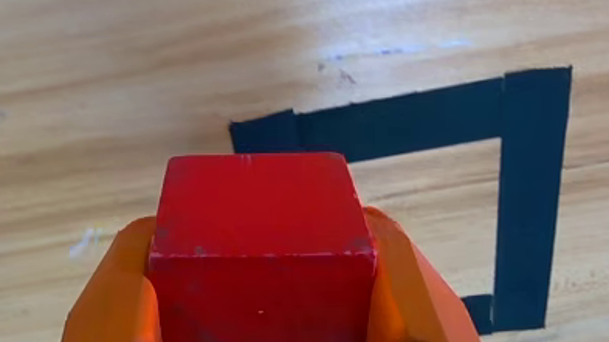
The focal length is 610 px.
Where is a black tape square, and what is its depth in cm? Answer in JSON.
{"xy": [527, 198], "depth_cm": 20.1}
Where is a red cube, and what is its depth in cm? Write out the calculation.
Position in the image: (261, 257)
Endpoints: (149, 276), (375, 269)
Size in the image = sqrt((375 - 149)^2 + (276 - 269)^2) = 226 px
Real size ≈ 4.0 cm
Distance from the camera = focal length * real size / size in the image = 610 * 4.0 / 226 = 10.8 cm
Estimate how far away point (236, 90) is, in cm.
18.3
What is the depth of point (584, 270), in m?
0.214
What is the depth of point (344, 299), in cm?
11.0
